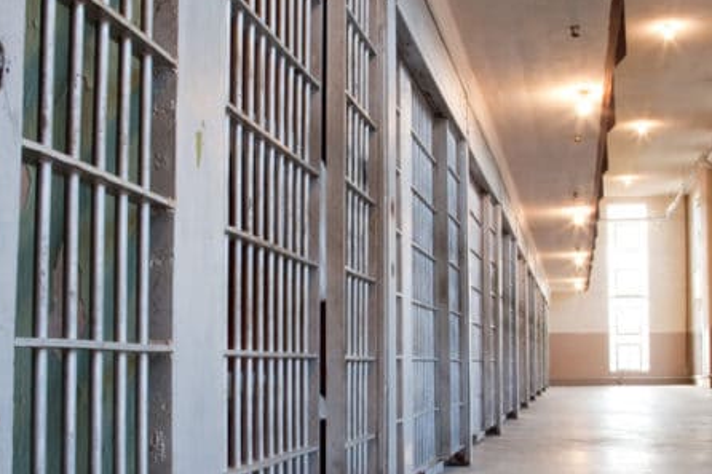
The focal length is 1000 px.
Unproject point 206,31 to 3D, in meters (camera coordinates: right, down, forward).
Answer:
(-0.49, -0.67, 3.36)

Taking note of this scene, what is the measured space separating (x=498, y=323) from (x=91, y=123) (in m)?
13.5

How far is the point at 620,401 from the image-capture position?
25.2 m

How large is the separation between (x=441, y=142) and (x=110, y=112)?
7016 millimetres

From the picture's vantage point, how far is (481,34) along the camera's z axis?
1007 cm

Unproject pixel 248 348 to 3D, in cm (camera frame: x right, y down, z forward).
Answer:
(-44, 46, 409)

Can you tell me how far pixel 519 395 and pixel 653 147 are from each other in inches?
468

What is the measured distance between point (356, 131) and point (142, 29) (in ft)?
9.50

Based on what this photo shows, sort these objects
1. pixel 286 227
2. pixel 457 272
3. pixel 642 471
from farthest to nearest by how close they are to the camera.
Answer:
pixel 457 272 > pixel 642 471 > pixel 286 227

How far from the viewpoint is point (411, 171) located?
764cm

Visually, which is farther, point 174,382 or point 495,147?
point 495,147

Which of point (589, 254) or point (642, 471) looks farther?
point (589, 254)

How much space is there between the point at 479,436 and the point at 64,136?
35.9 ft

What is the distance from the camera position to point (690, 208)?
38020mm

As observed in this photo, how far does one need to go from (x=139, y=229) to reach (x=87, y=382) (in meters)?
0.56

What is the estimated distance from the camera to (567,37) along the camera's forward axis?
10143 mm

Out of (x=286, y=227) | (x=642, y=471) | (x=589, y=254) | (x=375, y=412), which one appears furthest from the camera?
(x=589, y=254)

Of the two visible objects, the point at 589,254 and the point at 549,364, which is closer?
the point at 589,254

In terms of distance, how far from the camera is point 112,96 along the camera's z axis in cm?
309

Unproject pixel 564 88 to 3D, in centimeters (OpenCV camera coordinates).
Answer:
(255, -180, 1227)

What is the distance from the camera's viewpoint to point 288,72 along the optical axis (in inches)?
189

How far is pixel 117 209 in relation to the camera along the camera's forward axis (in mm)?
2868

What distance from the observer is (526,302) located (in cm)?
2398
